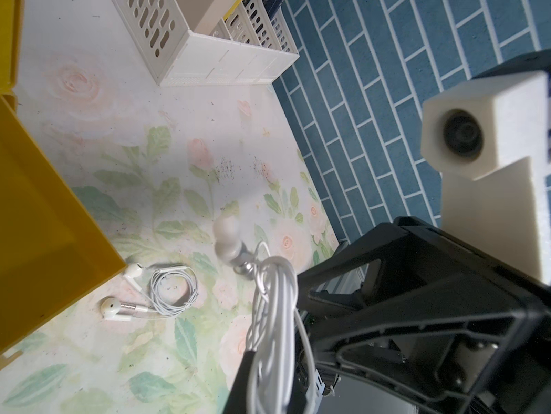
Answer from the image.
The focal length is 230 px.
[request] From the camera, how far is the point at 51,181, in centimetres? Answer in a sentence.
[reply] The point at 51,181 has a depth from the camera of 17.0 centimetres.
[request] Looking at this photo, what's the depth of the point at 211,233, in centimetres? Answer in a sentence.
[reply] In camera coordinates, the point at 211,233 has a depth of 32.5 centimetres.
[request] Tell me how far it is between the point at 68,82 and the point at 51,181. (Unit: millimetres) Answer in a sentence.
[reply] The estimated distance from the point at 51,181 to the point at 68,82 is 133 millimetres.
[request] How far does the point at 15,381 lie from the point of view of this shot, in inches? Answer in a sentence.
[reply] From the viewpoint of this photo, the point at 15,381 is 6.1 inches away.
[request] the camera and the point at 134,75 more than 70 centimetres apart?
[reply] No.
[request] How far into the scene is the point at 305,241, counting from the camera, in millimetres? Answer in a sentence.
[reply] The estimated depth of the point at 305,241 from the camera is 513 millimetres.
